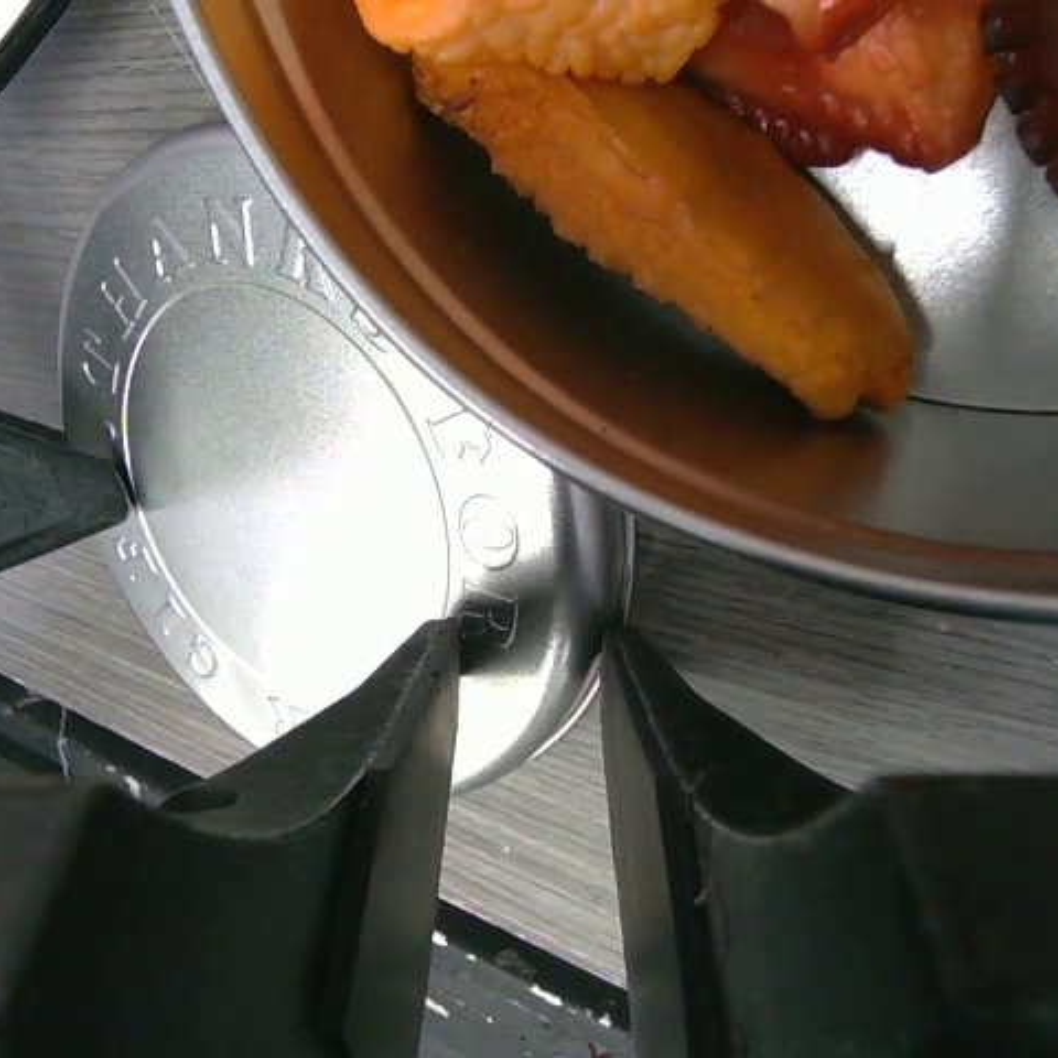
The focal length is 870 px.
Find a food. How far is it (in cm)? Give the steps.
Position in the image: (668, 188)
Edges: (486, 64), (911, 361)
Span in pixels = √((911 − 486)² + (361 − 64)²) = 518 px
Actual span ≈ 5.4 cm
Distance from the camera = focal length × actual span / span in pixels = 870 × 5.4 / 518 = 9.1 cm
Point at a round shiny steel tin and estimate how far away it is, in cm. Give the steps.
Position in the image: (325, 505)
Edges: (72, 276), (550, 742)
Span in pixels = √((550 − 72)² + (742 − 276)²) = 668 px
Actual span ≈ 12.9 cm
Distance from the camera = focal length × actual span / span in pixels = 870 × 12.9 / 668 = 16.8 cm
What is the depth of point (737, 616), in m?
0.14
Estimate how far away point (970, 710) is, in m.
0.12
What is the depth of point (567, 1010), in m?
0.19
